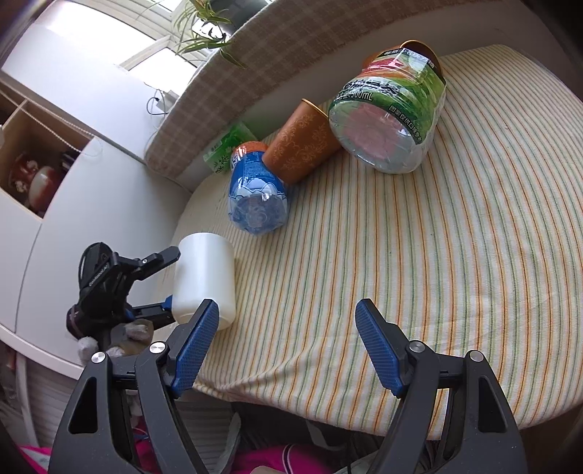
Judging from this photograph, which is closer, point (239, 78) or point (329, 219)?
point (329, 219)

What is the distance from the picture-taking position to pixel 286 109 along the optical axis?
0.378 m

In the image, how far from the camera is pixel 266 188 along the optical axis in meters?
0.212

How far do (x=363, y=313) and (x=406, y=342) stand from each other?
0.030 m

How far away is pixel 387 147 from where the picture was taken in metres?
0.144

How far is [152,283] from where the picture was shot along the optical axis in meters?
0.529

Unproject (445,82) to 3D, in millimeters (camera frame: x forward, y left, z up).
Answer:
(119, -137, 138)

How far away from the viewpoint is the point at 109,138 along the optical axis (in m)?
0.463

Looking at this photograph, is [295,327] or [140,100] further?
[140,100]

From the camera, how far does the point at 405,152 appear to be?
0.133m

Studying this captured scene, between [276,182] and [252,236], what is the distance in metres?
0.082

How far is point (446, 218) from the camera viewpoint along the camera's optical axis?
5.01 inches

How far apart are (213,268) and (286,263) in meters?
0.080

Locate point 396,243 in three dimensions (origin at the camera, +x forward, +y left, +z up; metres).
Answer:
(0.149, -0.079, -0.001)

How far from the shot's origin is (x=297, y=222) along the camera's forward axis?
0.763ft

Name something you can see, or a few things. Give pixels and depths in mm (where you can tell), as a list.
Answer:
- clear green-label jar (394, 120)
- orange cup (302, 142): 207 mm

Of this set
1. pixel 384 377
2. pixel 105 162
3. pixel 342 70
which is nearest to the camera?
pixel 384 377

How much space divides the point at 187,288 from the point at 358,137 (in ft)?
0.694
